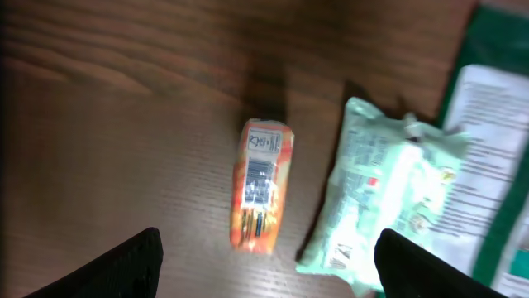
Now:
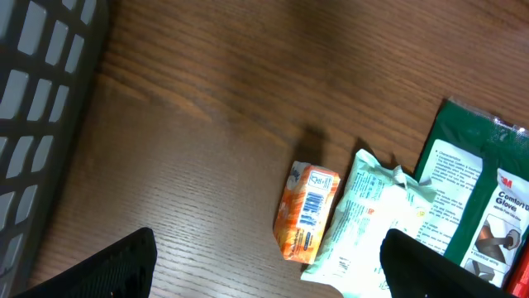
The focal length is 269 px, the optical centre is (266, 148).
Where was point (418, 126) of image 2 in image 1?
[436, 51]
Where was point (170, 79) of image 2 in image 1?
[88, 47]
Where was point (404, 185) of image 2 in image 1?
[419, 138]
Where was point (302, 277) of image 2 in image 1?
[298, 269]
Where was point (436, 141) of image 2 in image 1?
[466, 68]
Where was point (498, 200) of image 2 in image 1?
out of view
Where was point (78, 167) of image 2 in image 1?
[11, 174]
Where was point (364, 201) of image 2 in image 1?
[362, 169]
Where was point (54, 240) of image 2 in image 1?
[7, 257]
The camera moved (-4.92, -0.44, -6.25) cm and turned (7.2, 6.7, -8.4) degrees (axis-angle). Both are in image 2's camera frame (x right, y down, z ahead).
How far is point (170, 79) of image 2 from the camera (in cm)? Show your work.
In image 1: (88, 47)
Lens distortion: small
Without the rotation = (88, 47) rotated by (-7.2, -6.7, 8.4) degrees = (64, 49)
Parallax in x = 64 - 170 = -106 px
Pixels from centre = 64 - 266 = -202 px
Depth = (focal length × move right - pixels from centre × move ahead) / parallax = (269 × (-4.92) - (-202) × (-6.25)) / (-106) = (-1323.48 - 1262.5) / (-106) = -2585.98 / (-106) = 24.4 cm
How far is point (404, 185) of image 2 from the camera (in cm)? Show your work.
In image 1: (419, 138)
Lens distortion: small
Without the rotation = (419, 138) rotated by (-7.2, -6.7, 8.4) degrees = (378, 191)
Parallax in x = 378 - 404 = -26 px
Pixels from centre = 378 - 266 = 112 px
Depth = (focal length × move right - pixels from centre × move ahead) / parallax = (269 × (-4.92) - 112 × (-6.25)) / (-26) = (-1323.48 - (-700)) / (-26) = -623.48 / (-26) = 24.0 cm
